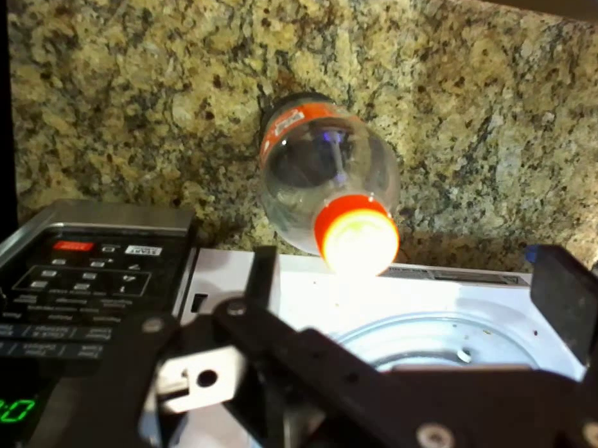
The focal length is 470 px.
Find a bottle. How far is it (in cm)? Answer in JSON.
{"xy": [329, 160], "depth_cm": 21.3}
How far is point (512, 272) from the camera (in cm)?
44.8
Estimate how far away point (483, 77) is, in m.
0.381
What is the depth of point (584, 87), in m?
0.395
